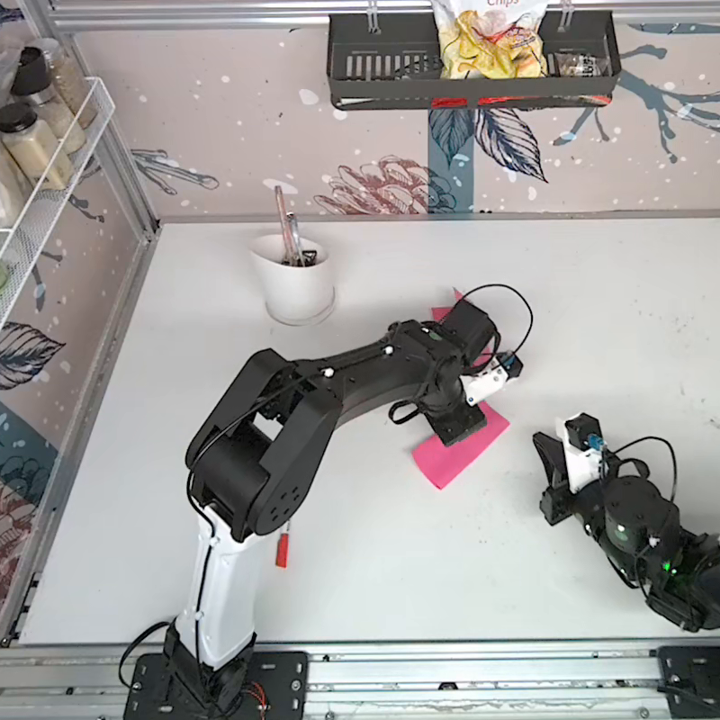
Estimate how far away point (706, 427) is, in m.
0.96
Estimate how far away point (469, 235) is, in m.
1.24
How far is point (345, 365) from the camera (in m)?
0.61
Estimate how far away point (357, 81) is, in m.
0.95
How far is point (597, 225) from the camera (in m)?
1.23
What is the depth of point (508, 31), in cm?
87.7
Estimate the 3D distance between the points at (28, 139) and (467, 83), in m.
0.55
